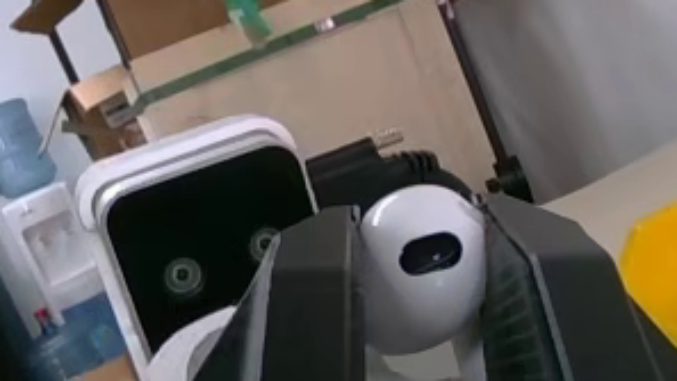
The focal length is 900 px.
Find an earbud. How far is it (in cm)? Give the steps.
Pixel: (420, 233)
Edges: (421, 185), (421, 350)
Size in pixels = 350 - 185 = 165 px
Actual size ≈ 1.7 cm
Distance = focal length · actual size / size in pixels = 900 · 1.7 / 165 = 9.3 cm
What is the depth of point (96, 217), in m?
0.18
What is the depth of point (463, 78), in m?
1.25
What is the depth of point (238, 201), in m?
0.19
